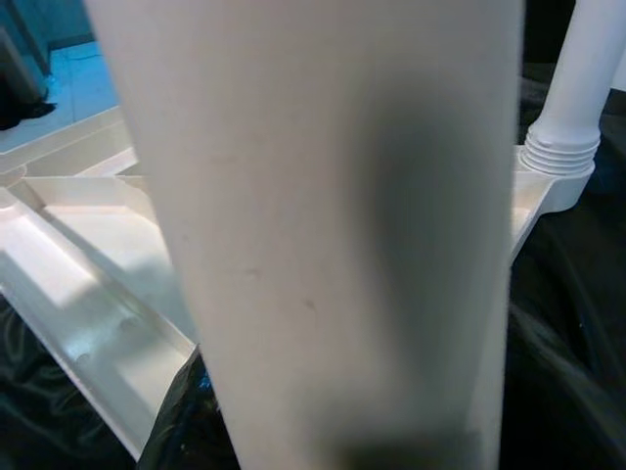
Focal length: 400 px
The estimated depth of point (x=351, y=110) from the camera is 4.7 centimeters.
Point (x=290, y=176) is at a depth of 5.0 centimeters.
Of point (x=19, y=185) and point (x=364, y=232), the shallower in depth is point (x=364, y=232).
Along the camera's viewing axis, point (x=341, y=100) is 4.7 centimeters out.
The camera's distance to point (x=5, y=253) comes out to 26.6 centimeters.
The z-distance from the camera to point (x=26, y=260) is 25.9 centimeters.
